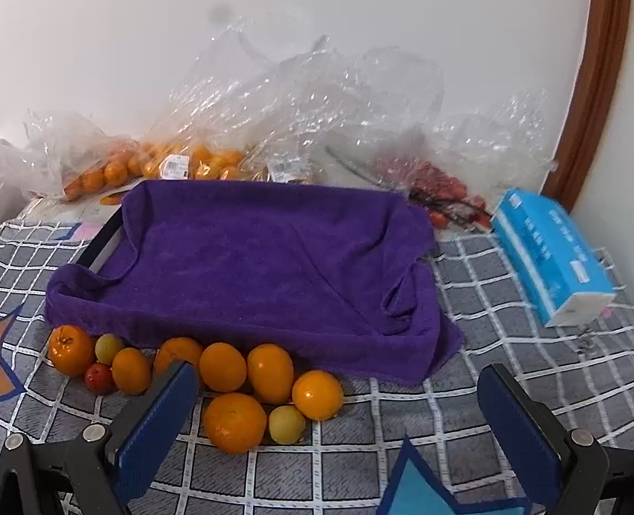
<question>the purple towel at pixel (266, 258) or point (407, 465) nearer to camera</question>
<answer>point (407, 465)</answer>
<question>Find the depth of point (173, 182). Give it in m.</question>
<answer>0.376 m</answer>
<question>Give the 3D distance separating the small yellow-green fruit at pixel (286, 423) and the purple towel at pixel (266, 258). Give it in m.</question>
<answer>0.173 m</answer>
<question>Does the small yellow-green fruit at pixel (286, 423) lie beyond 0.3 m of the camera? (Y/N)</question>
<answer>N</answer>
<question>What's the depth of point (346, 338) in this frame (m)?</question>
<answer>0.218 m</answer>
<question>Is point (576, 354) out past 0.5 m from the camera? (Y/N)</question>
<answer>N</answer>
